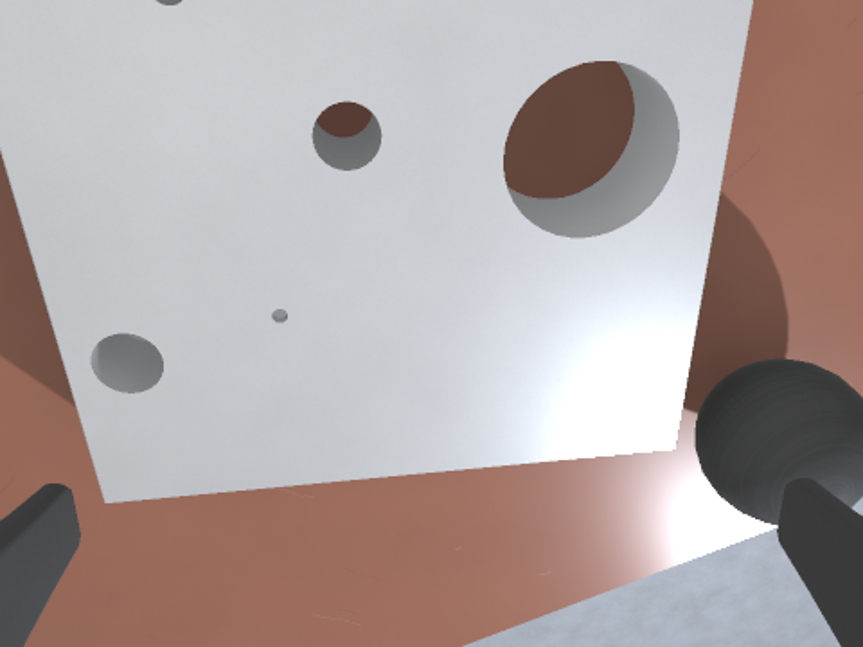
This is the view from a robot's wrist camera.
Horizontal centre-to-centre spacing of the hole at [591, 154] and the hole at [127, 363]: 6 inches
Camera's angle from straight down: 30 degrees
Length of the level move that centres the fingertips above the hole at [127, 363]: 3 inches
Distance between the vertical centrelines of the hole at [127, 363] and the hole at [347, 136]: 4 inches
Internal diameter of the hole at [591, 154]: 2 inches
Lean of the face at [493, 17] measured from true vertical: 90 degrees
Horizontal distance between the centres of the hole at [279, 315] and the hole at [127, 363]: 2 inches
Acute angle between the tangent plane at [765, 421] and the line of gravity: 25 degrees
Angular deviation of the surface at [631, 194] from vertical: 0 degrees
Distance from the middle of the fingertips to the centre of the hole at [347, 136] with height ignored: 1 inch
